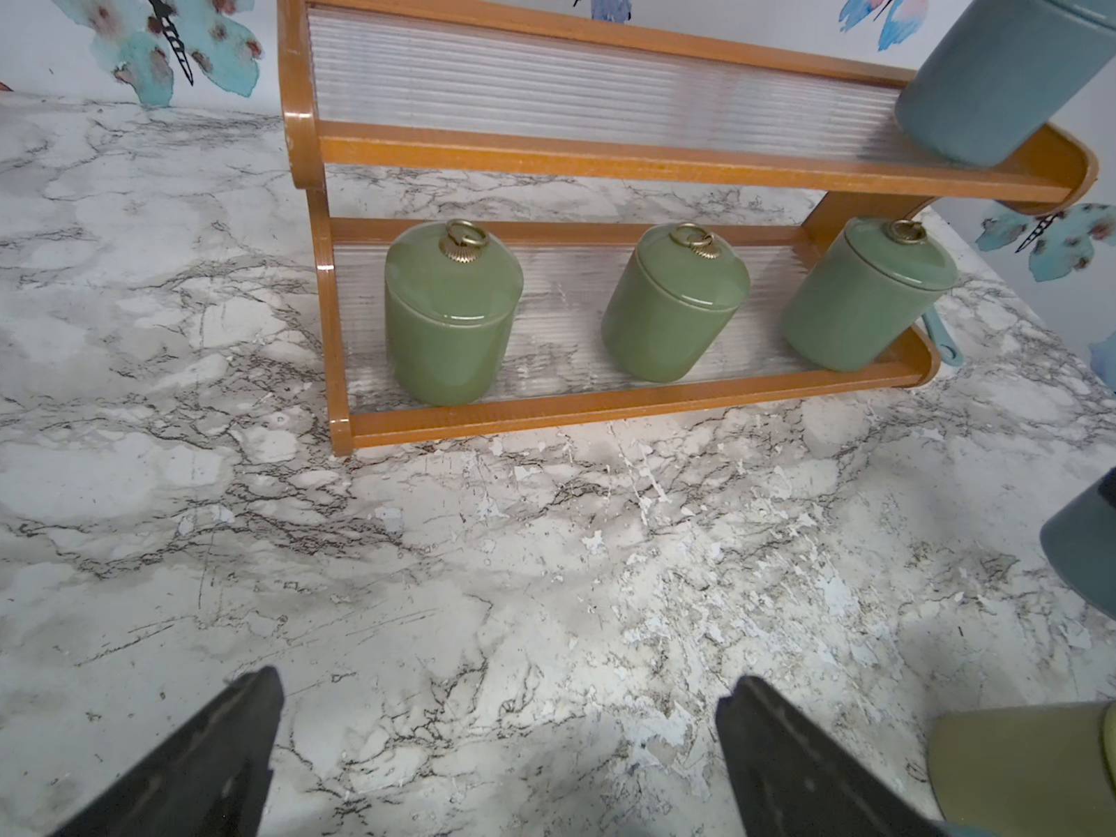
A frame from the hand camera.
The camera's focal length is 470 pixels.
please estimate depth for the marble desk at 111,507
24.5 cm.
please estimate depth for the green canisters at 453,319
23.4 cm.
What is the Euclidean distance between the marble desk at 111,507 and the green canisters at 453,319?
20.1 cm.
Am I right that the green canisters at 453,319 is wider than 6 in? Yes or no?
No.
